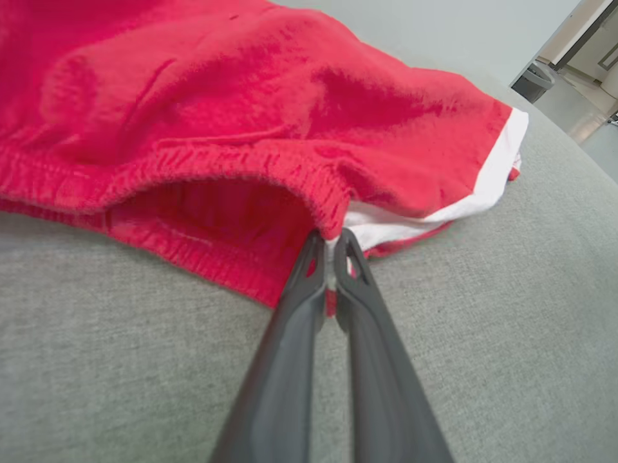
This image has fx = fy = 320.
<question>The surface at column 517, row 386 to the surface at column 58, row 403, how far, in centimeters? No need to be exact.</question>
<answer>19</answer>
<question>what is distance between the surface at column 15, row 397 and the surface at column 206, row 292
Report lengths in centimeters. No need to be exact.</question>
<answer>6</answer>
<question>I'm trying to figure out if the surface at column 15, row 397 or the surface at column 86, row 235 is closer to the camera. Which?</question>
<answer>surface at column 15, row 397</answer>
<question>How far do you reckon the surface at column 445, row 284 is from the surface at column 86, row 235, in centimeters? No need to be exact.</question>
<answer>16</answer>
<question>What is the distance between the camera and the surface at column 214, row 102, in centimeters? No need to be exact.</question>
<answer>12</answer>
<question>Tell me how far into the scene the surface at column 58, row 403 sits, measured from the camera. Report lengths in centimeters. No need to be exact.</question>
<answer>9</answer>
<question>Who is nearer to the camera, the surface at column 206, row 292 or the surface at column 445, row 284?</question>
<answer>surface at column 206, row 292</answer>
